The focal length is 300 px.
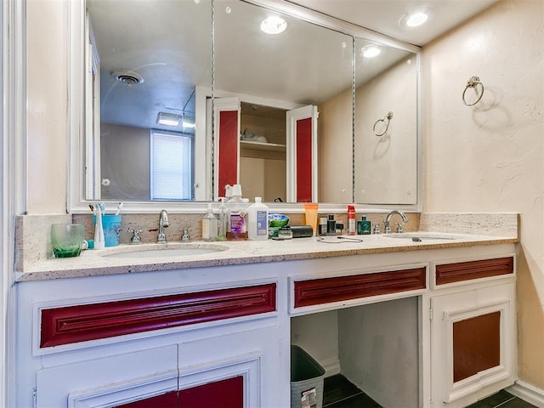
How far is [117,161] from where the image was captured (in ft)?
4.36

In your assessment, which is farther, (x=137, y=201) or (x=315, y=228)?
(x=315, y=228)

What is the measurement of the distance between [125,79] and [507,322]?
7.08 feet

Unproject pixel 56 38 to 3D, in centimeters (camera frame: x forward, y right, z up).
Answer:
(108, -77, 59)

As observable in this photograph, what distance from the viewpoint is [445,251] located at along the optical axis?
1.30 meters

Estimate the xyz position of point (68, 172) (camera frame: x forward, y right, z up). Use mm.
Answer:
(1198, -813, 127)

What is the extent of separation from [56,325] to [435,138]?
84.7 inches

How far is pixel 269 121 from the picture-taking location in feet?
5.46

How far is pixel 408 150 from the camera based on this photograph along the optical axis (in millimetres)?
2074

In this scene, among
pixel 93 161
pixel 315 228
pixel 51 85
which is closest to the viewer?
pixel 51 85

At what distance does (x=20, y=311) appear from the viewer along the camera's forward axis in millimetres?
663

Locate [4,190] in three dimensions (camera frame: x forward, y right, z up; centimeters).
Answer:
(64, -57, 3)

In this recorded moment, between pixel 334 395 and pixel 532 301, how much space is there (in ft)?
3.60

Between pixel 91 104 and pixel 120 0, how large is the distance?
0.49 m

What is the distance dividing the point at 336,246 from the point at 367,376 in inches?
34.4

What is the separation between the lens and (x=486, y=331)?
4.67 feet

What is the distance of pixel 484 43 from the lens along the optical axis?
1686 millimetres

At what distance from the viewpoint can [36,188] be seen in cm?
84

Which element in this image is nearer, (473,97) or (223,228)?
(223,228)

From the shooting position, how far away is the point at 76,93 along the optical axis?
124 centimetres

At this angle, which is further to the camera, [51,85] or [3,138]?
[51,85]

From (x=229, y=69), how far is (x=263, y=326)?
1270mm

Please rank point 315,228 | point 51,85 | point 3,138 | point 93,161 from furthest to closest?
point 315,228 → point 93,161 → point 51,85 → point 3,138
